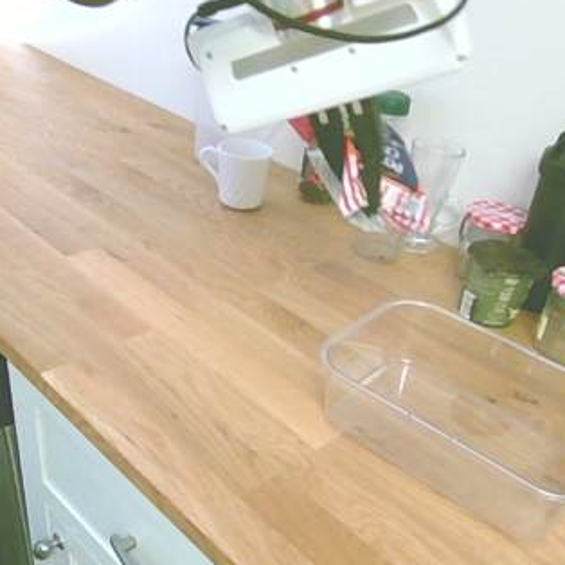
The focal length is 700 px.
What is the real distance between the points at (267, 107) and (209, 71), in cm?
5.2
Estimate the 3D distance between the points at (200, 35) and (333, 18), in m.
0.108
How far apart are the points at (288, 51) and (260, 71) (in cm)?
2.6
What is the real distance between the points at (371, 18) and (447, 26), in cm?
5.2
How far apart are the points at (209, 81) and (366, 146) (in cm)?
13.3
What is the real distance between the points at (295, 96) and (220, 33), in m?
0.072
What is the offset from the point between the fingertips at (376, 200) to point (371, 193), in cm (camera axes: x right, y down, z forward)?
-0.7, -0.2, -1.5
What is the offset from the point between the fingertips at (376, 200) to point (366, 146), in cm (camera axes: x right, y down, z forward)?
-1.6, -3.3, -3.9
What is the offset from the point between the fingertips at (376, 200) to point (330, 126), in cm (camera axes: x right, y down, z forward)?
-4.5, -4.8, -4.1
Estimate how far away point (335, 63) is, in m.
0.512
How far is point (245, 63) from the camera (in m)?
0.534
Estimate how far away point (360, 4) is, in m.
0.483
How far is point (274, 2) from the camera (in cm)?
47.5
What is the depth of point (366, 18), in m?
0.488
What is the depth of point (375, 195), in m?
0.578
